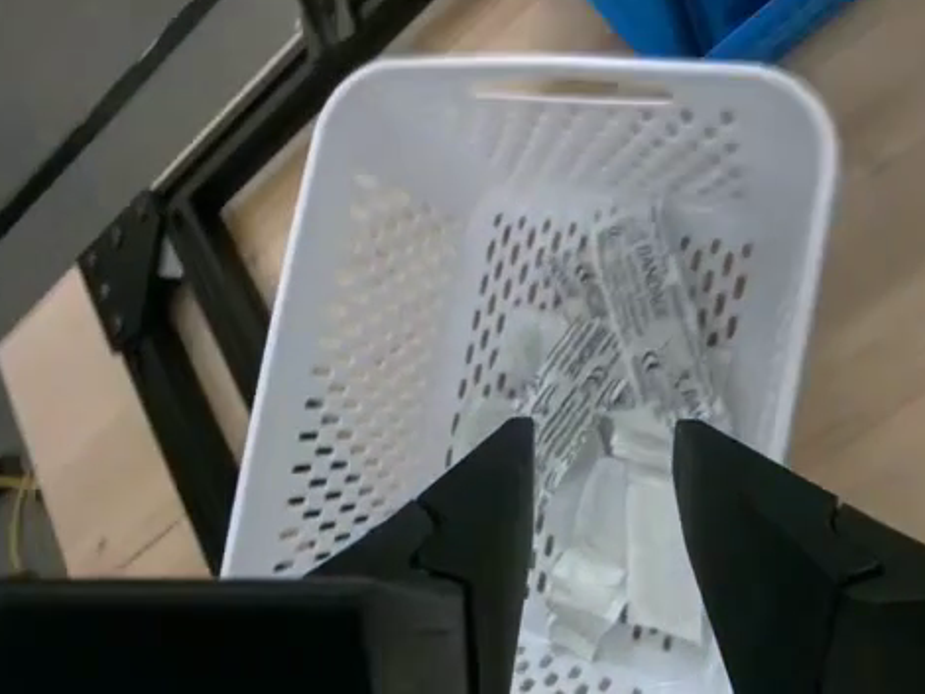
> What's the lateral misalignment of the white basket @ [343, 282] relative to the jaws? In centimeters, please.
left: 7.7
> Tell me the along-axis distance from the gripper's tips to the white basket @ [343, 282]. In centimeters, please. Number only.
11.0
